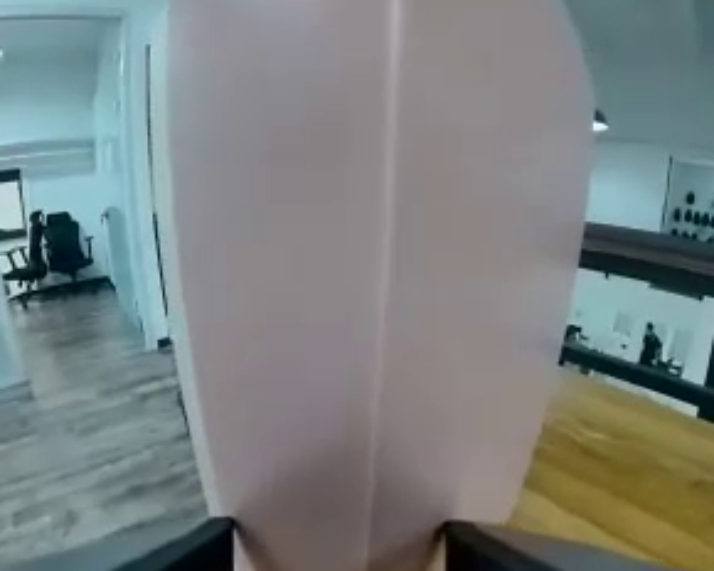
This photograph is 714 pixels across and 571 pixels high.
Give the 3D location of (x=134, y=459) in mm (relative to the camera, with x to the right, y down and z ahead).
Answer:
(-992, 747, 1373)

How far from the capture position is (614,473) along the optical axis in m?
0.305

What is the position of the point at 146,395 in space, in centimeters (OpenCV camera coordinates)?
(-121.6, 60.7, 189.3)

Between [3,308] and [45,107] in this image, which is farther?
[45,107]

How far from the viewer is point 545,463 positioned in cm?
32.6

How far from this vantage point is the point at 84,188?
14.249 feet

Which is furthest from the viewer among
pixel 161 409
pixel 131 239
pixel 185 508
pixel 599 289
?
pixel 599 289

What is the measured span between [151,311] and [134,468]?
1.370 metres

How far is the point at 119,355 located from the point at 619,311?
21.255 feet

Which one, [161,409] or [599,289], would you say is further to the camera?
[599,289]

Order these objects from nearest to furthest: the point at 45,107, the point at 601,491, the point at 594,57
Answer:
the point at 601,491
the point at 45,107
the point at 594,57

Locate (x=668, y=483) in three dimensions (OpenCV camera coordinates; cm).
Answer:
(32.0, 18.8, 28.1)

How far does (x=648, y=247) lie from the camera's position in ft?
1.678

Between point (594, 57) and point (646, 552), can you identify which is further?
point (594, 57)

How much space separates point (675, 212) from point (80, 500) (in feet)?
26.494

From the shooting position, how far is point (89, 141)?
13.668 feet

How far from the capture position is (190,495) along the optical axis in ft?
3.965

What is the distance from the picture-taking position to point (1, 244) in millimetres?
3734

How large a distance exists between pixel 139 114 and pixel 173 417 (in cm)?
192.2

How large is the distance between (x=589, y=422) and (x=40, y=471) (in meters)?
1.989

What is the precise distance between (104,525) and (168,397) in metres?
0.916

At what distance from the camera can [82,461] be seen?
4.302 feet

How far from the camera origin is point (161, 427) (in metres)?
1.621
